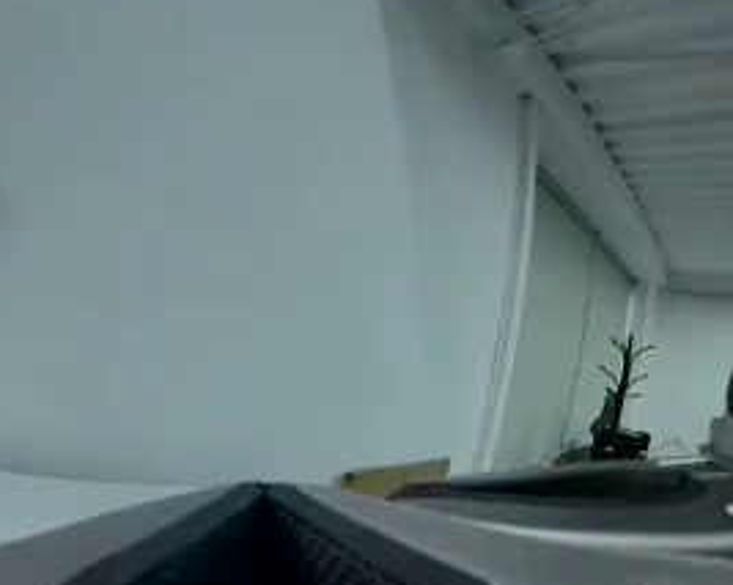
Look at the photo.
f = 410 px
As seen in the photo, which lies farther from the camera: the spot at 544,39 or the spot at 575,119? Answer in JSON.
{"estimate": "spot at 575,119"}
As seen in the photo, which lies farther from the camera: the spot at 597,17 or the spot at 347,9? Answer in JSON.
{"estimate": "spot at 597,17"}
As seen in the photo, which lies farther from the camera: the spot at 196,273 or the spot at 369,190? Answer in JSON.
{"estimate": "spot at 369,190"}
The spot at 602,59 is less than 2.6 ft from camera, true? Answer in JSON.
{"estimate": false}
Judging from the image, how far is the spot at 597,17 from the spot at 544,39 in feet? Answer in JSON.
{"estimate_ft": 0.9}
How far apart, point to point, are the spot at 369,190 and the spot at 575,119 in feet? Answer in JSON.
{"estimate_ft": 5.5}
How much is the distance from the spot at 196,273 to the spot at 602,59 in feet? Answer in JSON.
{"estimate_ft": 7.3}
